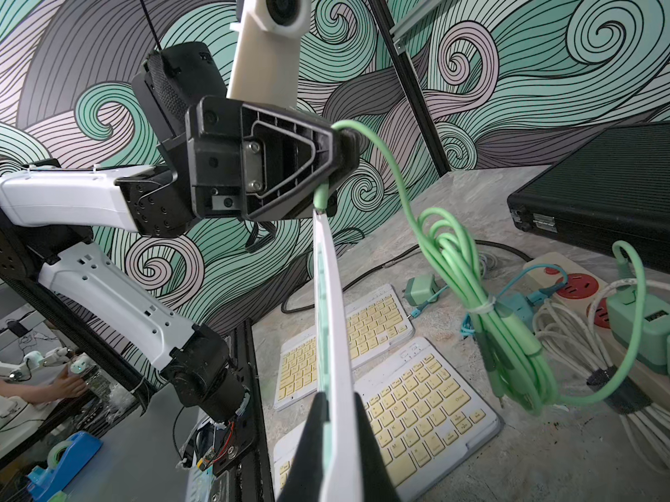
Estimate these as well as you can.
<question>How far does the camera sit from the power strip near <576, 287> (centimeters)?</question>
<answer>30.4</answer>
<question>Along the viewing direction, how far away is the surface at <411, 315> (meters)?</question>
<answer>0.440</answer>
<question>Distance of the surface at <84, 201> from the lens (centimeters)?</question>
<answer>30.1</answer>
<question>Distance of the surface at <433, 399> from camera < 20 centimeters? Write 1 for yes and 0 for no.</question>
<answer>0</answer>
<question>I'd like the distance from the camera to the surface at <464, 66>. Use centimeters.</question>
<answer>66.3</answer>
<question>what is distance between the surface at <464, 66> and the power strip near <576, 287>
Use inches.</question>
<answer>22.5</answer>
